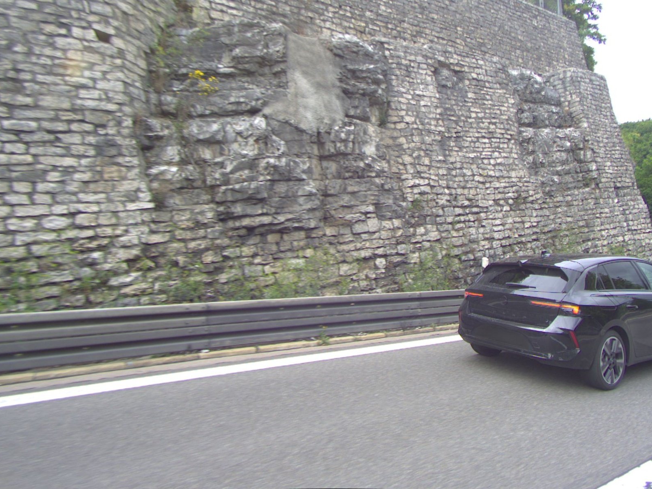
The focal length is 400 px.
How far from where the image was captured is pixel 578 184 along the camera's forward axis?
1402cm

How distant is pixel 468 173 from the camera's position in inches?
424

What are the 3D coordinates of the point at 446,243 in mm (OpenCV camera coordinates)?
(2978, -18, 9776)

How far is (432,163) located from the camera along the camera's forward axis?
10215mm

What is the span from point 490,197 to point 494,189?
30 cm

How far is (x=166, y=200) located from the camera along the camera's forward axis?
22.2 ft

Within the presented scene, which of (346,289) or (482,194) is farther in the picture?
(482,194)

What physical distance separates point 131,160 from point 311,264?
11.5ft

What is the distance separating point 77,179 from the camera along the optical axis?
20.3ft

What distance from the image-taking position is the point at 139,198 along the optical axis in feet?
21.4

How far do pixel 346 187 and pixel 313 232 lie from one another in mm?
1359

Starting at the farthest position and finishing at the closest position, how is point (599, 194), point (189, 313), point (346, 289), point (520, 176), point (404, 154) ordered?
point (599, 194) > point (520, 176) > point (404, 154) > point (346, 289) > point (189, 313)

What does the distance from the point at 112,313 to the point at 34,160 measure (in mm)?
2597

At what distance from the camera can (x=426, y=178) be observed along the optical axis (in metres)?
9.92

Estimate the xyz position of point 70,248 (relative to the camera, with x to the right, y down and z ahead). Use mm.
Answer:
(-3400, 56, 5450)

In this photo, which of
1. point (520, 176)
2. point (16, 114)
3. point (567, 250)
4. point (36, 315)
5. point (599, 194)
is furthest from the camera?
point (599, 194)

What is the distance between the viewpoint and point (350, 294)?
6.93m

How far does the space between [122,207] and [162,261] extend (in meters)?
1.01

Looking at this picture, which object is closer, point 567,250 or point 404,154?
point 404,154

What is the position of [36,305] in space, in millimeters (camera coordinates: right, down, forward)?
(-3872, 782, 5486)

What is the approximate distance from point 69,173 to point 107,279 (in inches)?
63.7

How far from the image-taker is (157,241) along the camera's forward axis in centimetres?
649
